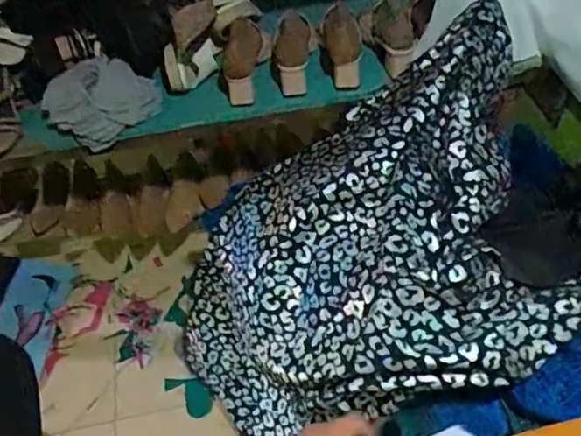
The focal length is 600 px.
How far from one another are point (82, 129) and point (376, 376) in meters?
0.687

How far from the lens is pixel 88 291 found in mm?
1708

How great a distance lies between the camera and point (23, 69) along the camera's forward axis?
119.0 centimetres

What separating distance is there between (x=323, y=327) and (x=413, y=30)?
668 millimetres

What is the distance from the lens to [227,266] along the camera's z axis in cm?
124.0

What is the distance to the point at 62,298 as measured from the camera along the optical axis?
174.4 cm

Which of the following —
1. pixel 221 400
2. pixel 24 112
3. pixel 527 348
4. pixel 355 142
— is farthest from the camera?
pixel 221 400

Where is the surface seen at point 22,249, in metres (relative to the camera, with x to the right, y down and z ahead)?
(-0.748, 0.089, 1.679)

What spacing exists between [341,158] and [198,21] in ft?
1.199

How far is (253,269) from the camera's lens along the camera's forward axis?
3.543 feet

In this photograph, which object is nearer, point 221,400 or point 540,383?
point 540,383

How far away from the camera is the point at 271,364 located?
1018 millimetres

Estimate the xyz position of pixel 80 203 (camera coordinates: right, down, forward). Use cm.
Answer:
(-54.2, -3.7, 155.1)

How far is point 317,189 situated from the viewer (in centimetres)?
103.6

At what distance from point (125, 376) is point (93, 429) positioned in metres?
0.143

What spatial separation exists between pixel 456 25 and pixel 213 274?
67.9 cm

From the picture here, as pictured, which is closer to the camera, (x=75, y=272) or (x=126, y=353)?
(x=126, y=353)

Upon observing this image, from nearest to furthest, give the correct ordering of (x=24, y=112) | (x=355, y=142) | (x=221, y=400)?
(x=355, y=142)
(x=24, y=112)
(x=221, y=400)

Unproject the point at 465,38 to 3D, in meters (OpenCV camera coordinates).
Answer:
(0.293, -0.300, 1.009)

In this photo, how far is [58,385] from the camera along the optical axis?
149.3 centimetres

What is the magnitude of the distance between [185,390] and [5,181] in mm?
689

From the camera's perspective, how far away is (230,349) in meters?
1.310

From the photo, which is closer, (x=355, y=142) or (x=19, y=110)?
(x=355, y=142)
